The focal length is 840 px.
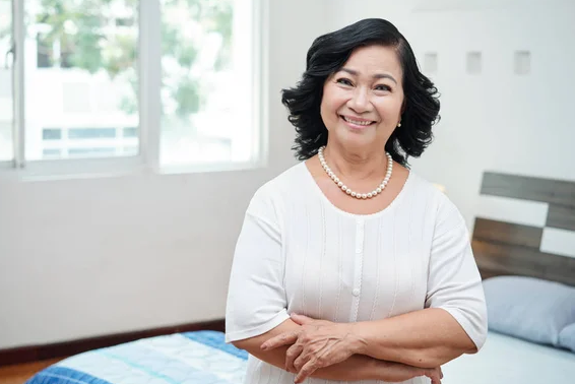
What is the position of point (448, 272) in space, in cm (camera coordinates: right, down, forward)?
(29, 14, 149)

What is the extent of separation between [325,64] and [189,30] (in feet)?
10.3

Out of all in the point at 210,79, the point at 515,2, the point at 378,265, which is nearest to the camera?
the point at 378,265

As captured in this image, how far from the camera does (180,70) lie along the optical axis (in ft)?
14.9

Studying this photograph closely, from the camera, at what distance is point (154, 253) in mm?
4390

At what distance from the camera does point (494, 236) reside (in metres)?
3.89

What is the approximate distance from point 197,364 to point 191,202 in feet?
5.74

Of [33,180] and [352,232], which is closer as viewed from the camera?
[352,232]

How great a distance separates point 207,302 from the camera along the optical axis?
4.65 m

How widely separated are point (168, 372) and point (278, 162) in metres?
2.25

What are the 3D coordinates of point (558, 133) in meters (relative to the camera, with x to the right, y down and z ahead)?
(1.18, -0.25, 3.65)

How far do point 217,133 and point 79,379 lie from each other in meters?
2.25

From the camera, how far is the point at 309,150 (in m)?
1.64

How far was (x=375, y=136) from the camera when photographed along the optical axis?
1504 millimetres

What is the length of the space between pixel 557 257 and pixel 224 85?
2.09 m

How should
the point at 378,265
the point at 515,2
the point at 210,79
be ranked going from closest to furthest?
the point at 378,265, the point at 515,2, the point at 210,79

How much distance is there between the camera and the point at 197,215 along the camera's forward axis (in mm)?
4517

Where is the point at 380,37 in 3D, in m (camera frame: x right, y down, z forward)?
(0.16, -0.27, 1.48)

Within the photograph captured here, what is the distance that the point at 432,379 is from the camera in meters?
1.51

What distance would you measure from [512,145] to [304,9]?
5.27 ft

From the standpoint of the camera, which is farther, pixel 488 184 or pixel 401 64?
pixel 488 184

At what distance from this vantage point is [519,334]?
128 inches

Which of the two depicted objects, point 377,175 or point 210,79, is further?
point 210,79
